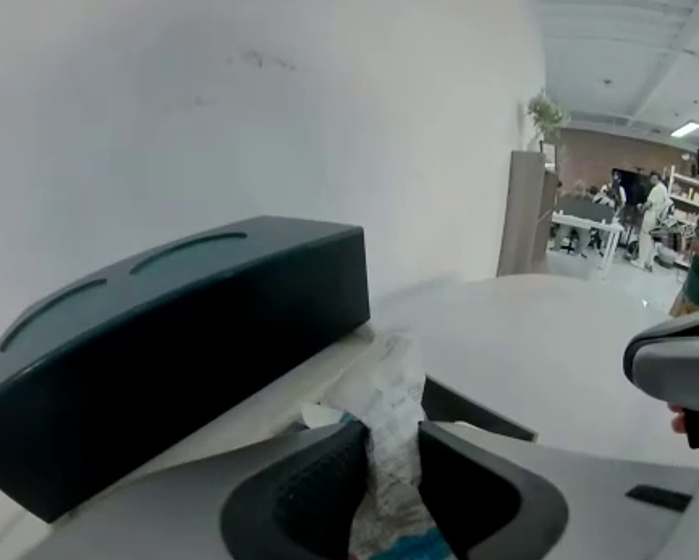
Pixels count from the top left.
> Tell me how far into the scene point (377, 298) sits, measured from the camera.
around 0.415 metres
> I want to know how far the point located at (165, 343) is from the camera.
around 0.092 metres
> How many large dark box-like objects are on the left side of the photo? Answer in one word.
One
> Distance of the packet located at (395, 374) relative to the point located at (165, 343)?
around 0.102 metres
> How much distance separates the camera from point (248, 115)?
around 0.215 metres
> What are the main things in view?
A dark box-like object, a crumpled wrapper, gripper jaws, a white table, a cabinet, a plant and people.
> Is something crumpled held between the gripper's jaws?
Yes, it is.
